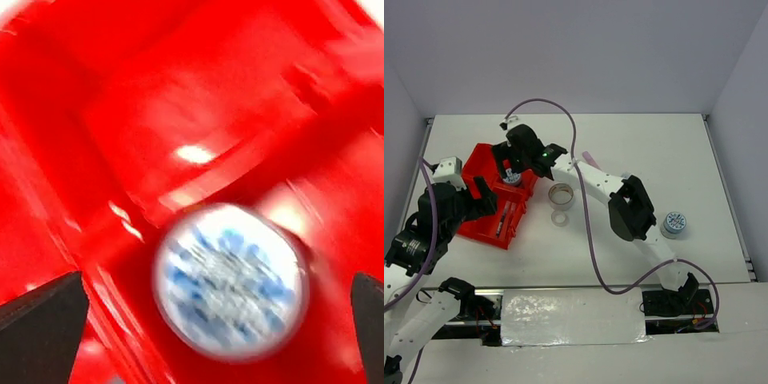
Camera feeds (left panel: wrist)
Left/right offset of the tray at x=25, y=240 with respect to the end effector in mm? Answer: 127 millimetres to the left
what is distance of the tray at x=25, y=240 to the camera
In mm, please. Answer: approx. 290 millimetres
